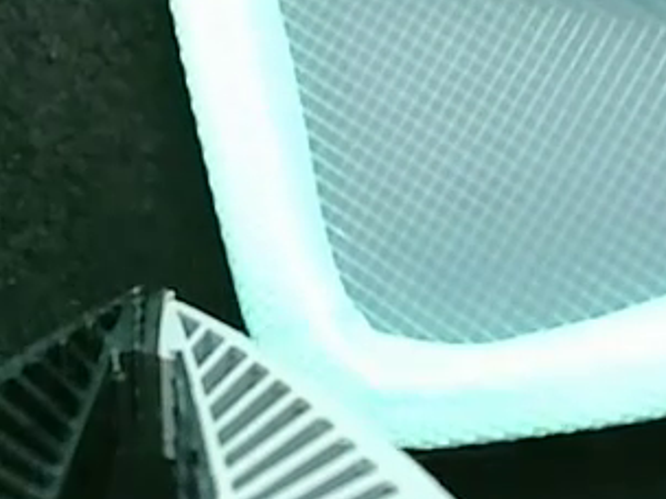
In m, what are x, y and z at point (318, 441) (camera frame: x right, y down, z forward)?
(-0.002, 0.020, 0.107)

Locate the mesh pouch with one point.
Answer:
(568, 138)

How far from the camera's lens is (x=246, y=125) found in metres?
0.152

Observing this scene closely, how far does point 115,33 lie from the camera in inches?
6.11

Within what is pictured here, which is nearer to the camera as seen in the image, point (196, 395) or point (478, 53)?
point (196, 395)

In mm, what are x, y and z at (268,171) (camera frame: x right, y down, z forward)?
(-10, -12, 152)

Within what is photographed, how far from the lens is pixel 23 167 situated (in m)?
0.156

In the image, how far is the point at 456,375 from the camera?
0.152m

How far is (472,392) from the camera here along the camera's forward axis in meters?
0.151

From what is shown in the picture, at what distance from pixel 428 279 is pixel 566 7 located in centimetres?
4.8

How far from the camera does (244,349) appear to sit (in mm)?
124

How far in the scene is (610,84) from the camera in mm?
158

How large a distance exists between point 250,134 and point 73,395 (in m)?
0.054

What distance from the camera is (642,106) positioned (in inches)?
6.21

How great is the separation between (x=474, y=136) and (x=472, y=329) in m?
0.031
